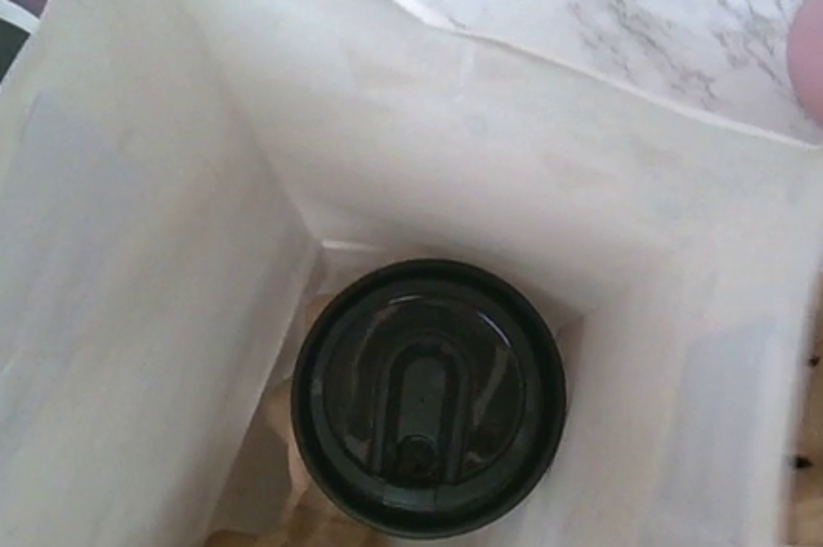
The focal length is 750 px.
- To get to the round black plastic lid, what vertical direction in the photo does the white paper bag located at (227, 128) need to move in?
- Down
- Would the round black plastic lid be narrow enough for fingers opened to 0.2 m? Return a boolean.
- True
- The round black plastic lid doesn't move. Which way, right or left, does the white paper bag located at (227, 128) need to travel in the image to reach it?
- Right
